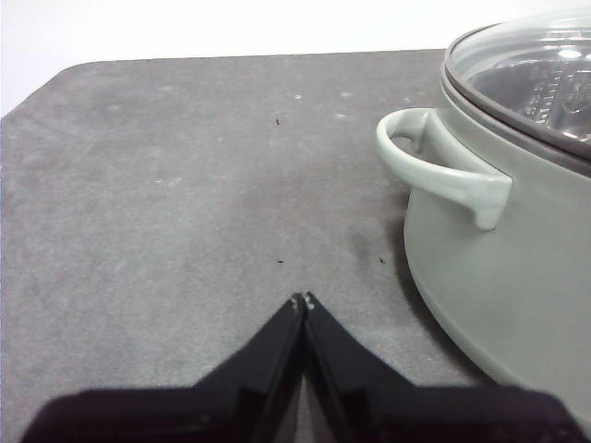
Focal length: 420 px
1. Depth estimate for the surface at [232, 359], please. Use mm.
around 89 mm
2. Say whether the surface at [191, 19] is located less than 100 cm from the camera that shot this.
yes
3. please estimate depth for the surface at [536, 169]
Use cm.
around 15 cm
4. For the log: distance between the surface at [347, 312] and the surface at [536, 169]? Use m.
around 0.14 m
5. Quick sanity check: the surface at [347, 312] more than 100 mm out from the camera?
yes
